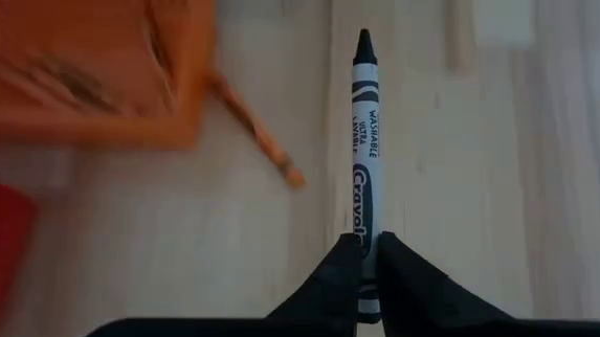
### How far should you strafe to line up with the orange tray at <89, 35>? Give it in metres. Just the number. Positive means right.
-0.151

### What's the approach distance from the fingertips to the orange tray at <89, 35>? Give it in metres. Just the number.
0.118

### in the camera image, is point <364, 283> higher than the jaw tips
no

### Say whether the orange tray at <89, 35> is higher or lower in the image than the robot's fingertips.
higher

